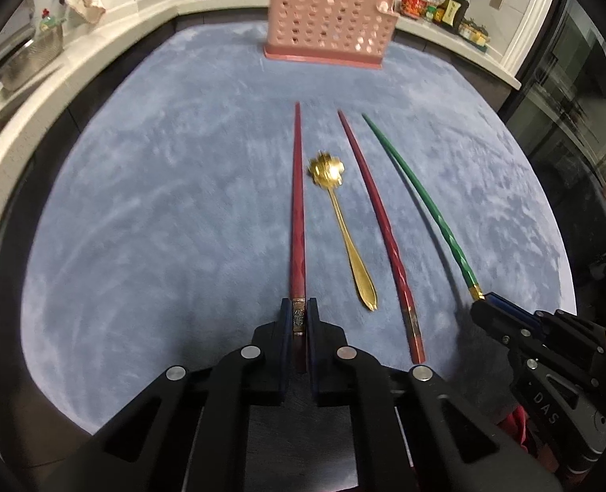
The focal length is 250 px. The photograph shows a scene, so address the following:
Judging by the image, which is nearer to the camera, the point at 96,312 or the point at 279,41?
the point at 96,312

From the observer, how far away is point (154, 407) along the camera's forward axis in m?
0.052

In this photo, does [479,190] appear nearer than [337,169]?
No

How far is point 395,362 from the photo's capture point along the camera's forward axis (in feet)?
0.449

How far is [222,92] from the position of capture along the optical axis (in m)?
0.224

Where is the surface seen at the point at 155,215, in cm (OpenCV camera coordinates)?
(-10.8, -2.2, 15.6)

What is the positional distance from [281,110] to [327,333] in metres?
0.212

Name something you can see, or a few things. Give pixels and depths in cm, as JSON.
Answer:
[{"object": "blue cloth", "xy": [159, 206], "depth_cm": 16.0}, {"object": "gold spoon", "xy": [340, 217], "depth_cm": 17.4}]

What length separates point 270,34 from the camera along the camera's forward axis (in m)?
0.241

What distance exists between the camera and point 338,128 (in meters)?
0.216

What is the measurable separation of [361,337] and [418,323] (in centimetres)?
4.3

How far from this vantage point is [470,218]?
19.5 cm

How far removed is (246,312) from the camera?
0.140 metres

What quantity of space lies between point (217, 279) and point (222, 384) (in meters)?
0.090

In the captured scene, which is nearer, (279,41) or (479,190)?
(479,190)

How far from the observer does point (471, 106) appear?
0.318 m

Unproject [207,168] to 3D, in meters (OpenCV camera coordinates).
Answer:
(-0.076, -0.061, 0.178)

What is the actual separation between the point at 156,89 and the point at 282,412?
358mm
